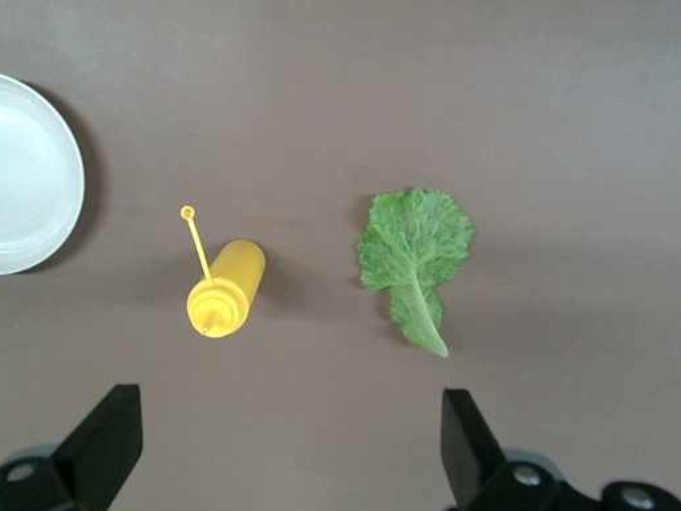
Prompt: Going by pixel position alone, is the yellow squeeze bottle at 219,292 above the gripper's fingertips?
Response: yes

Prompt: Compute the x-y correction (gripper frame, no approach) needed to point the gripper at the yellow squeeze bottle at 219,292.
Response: 7.0 cm to the left; 2.5 cm down

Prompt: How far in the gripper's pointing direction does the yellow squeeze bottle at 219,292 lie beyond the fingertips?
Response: 22.1 cm

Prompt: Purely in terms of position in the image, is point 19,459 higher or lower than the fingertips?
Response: lower

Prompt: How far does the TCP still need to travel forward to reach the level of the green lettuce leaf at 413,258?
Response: 34.8 cm

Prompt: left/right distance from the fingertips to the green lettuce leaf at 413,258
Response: 9.7 cm to the right

